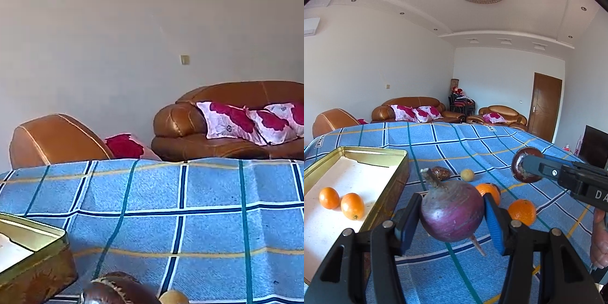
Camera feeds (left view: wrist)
The spot at (103, 25) is at a depth of 8.7 feet.
Out of the spot at (251, 69) and the spot at (214, 103), closest to the camera is the spot at (214, 103).
From where the picture was taken, the spot at (159, 11) is about 9.3 feet away.
Depth-wise, the spot at (145, 117) exceeds the spot at (279, 265) by 8.6 feet.
